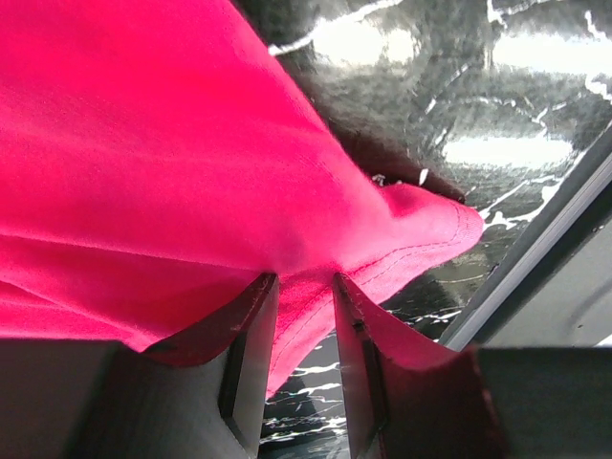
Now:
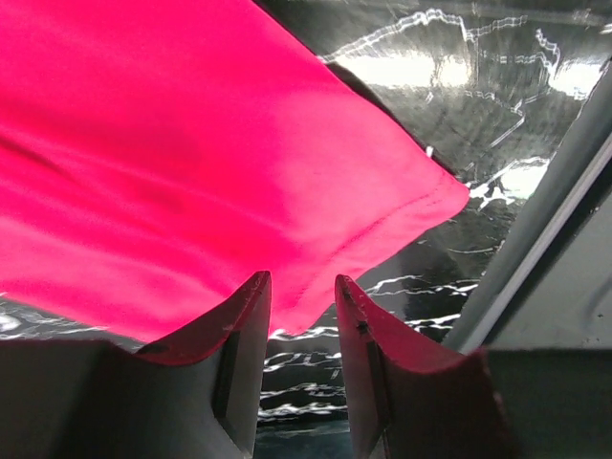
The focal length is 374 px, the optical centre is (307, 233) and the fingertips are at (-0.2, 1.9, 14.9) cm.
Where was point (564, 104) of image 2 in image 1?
[598, 111]
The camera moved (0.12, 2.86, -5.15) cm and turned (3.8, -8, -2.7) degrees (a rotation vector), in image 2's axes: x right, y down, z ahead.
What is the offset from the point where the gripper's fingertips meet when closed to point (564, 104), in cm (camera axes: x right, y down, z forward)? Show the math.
In image 1: (598, 111)
Lens distortion: small
With the camera's turn undone = (598, 111) rotated by (-3.8, 8, 2.7) degrees = (691, 140)
Shift in x = 691 - 564 = 127 px
Pixels from centre = 691 - 307 = 384 px
Depth = (focal length * move right - pixels from centre * move ahead) / shift = (374 * 0.12 - 384 * (-5.15)) / 127 = (44.88 - (-1977.6)) / 127 = 2022.48 / 127 = 15.9 cm
Right of the camera: about 11.1 cm
Down from the camera: about -5.5 cm
Offset = (right, down, depth) - fingertips = (11.1, -5.5, 15.9) - (-0.2, 1.9, 14.9) = (11.3, -7.4, 1.0) cm
Between the fingers? no
